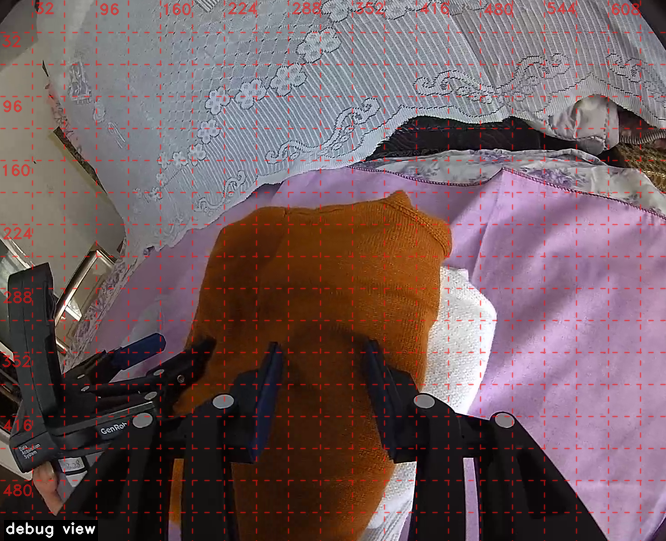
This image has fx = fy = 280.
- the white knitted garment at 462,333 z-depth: 0.140 metres
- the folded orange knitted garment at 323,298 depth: 0.125 metres
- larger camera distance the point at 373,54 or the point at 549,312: The point at 373,54
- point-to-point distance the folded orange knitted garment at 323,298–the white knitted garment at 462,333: 0.082 metres
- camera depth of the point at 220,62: 0.274 metres
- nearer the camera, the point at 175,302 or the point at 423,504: The point at 423,504
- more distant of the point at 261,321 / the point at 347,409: The point at 261,321
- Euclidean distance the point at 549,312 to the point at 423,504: 0.154 metres
